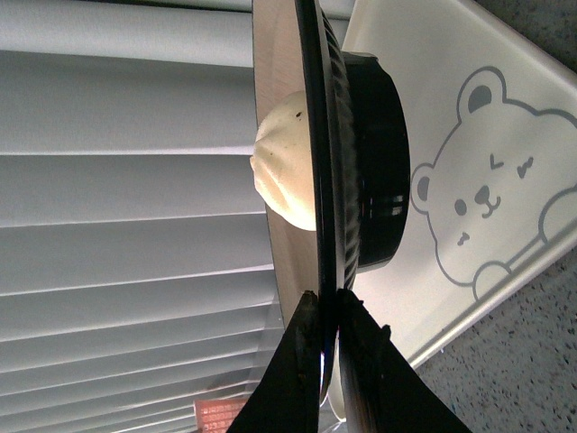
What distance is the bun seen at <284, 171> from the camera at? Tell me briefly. It's about 13.0cm away.
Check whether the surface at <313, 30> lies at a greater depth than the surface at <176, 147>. no
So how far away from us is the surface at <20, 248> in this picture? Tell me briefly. 50.7cm, roughly.
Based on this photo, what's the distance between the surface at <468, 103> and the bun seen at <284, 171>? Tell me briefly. approx 12.9cm
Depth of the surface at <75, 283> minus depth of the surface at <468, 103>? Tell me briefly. 34.6cm more distance.
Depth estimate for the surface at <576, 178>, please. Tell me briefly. About 14.2cm from the camera.
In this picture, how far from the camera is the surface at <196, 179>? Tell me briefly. The surface at <196, 179> sits about 46.5cm away.
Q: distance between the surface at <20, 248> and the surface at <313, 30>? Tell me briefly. Looks like 58.7cm.
